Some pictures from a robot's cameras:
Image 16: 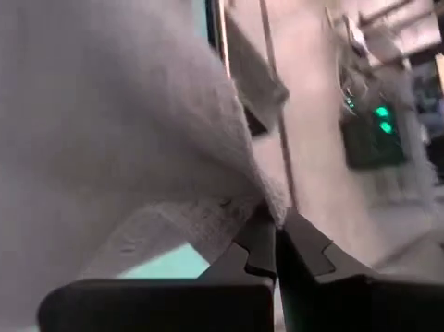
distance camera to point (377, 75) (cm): 307
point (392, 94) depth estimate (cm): 303
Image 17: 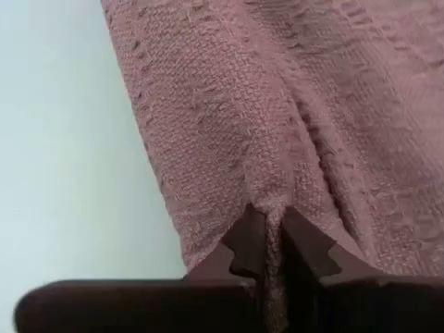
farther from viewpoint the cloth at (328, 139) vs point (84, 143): point (84, 143)
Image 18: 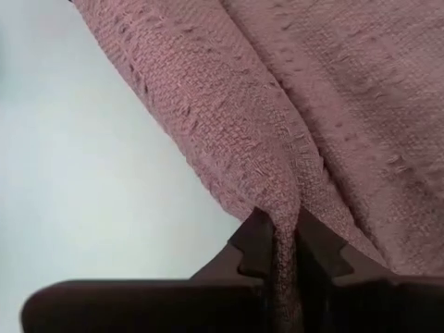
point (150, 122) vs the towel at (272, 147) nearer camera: towel at (272, 147)
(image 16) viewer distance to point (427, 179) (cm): 298
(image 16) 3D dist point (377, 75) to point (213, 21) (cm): 311
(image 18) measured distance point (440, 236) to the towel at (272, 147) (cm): 8
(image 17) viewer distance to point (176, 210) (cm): 11
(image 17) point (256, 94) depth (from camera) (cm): 10
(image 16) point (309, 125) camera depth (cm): 237
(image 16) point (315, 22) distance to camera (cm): 281
